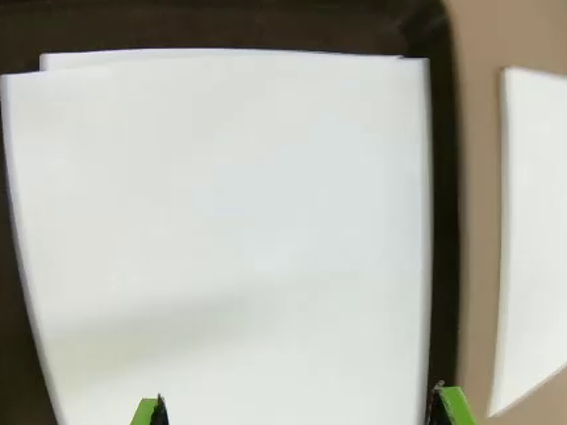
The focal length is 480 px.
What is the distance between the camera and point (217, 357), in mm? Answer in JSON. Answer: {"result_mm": 226}
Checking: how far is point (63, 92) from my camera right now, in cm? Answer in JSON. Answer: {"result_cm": 18.1}
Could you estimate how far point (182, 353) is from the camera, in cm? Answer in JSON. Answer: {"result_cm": 21.6}
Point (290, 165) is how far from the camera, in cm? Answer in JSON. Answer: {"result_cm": 24.0}
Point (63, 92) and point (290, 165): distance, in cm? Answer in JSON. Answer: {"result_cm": 11.5}
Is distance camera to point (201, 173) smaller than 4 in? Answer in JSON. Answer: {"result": false}
